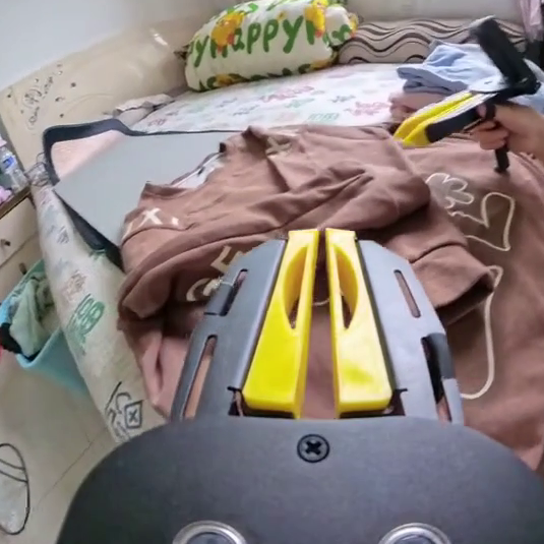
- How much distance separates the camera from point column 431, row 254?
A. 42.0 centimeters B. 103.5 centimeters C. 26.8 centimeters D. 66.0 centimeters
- C
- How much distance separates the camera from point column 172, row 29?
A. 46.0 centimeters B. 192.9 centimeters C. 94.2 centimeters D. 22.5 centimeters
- B
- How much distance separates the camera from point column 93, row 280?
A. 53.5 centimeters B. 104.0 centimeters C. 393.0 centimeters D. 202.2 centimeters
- A
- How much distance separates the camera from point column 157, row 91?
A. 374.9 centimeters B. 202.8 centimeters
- B
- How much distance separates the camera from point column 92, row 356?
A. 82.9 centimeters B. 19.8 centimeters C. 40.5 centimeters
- C
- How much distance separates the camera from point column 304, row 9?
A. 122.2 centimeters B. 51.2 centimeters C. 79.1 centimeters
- A
